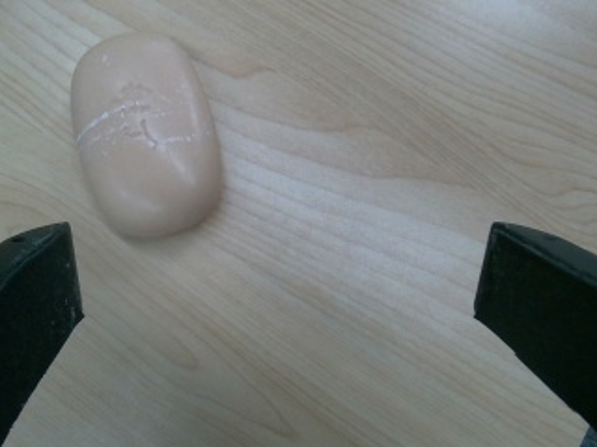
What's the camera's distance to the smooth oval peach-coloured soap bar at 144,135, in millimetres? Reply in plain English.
The smooth oval peach-coloured soap bar at 144,135 is at a depth of 160 millimetres.
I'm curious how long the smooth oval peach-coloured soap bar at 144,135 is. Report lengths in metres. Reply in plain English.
At its longest, the smooth oval peach-coloured soap bar at 144,135 measures roughly 0.088 metres.
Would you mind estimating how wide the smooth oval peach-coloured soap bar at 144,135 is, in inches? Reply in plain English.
The smooth oval peach-coloured soap bar at 144,135 has a width of 2.3 inches.
